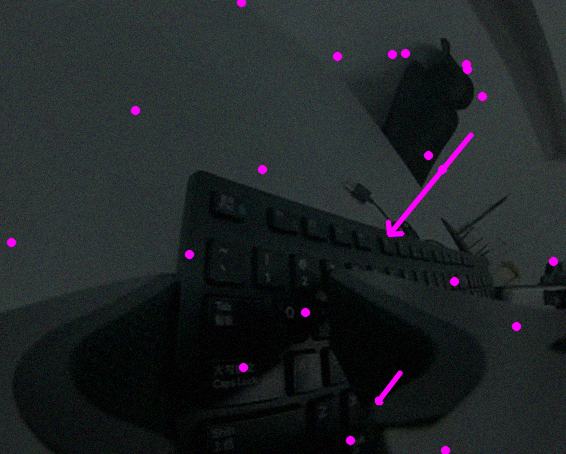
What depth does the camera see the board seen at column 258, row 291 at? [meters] 0.112
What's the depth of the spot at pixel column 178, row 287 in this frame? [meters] 0.100
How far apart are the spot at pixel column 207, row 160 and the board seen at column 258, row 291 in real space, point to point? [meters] 0.101
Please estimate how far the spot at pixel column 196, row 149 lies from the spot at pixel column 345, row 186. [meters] 0.177
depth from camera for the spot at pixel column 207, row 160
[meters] 0.174
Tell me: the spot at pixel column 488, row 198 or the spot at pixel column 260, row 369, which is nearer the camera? spot at pixel column 260, row 369
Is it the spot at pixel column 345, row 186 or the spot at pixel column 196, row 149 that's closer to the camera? spot at pixel column 196, row 149
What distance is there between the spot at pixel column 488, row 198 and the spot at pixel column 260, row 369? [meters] 2.117
